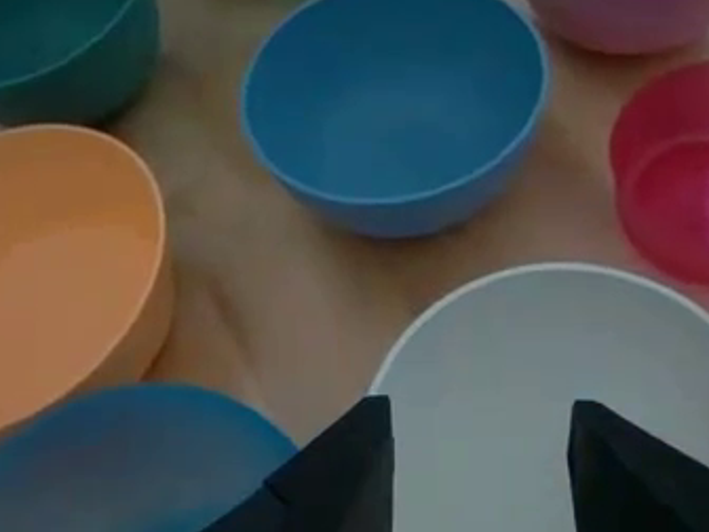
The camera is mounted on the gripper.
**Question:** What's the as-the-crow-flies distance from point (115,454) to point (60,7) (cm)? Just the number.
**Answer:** 33.7

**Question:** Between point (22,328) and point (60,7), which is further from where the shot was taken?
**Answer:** point (60,7)

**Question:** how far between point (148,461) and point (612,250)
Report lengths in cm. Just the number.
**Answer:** 24.7

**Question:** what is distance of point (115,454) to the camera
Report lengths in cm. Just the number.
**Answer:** 29.5

